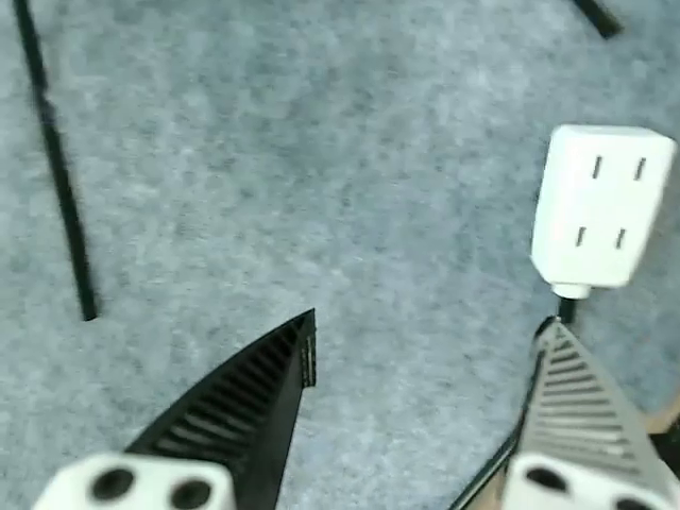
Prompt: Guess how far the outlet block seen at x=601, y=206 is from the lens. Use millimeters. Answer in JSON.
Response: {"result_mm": 142}

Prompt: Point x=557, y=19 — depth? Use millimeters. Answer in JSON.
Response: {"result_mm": 143}

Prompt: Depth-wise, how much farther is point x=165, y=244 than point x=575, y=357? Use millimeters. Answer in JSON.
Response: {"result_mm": 80}

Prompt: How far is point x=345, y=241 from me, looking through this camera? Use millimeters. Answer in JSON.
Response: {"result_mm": 172}

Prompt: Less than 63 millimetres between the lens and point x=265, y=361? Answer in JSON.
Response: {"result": false}

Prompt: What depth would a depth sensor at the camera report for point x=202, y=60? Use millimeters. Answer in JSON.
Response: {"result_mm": 154}

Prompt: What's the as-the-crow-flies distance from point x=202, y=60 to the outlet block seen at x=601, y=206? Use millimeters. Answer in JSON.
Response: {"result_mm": 131}

